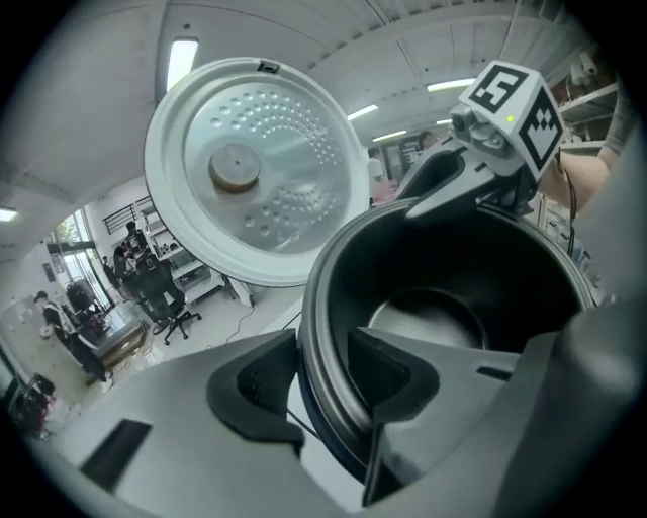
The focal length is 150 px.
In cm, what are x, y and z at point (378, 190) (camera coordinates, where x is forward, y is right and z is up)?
(218.4, 84.6, 102.0)

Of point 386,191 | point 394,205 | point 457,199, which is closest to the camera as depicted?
point 457,199

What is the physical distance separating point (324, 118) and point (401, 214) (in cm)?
17.3

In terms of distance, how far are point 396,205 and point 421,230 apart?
39 millimetres

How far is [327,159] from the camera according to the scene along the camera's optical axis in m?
0.196

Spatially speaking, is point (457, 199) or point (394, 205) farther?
point (394, 205)

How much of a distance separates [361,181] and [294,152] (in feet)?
0.409

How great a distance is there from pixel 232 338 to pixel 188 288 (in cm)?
212.2

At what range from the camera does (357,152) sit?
0.222m

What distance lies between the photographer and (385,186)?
2141 mm

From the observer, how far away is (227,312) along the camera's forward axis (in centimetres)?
194.3

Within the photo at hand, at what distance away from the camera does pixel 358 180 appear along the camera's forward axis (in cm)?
23.6

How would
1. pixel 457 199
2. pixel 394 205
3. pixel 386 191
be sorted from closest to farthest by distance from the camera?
pixel 457 199 → pixel 394 205 → pixel 386 191

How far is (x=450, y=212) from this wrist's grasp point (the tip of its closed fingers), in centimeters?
15.7

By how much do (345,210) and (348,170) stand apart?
0.223 feet

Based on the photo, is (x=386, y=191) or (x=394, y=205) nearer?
(x=394, y=205)

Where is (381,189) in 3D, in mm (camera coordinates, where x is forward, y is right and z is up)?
(2167, 891, 1033)

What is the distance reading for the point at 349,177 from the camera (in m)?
0.228

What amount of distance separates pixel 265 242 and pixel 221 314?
2.453 m

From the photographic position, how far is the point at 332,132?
0.624 feet

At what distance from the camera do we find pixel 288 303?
75.23 inches

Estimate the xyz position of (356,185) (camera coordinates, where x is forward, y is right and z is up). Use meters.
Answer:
(0.236, 0.054, 0.117)

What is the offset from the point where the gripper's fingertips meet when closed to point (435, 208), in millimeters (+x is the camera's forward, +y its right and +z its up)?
(23, 106, 102)

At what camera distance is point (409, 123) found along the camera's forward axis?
13.371 feet

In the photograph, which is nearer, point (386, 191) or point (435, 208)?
point (435, 208)
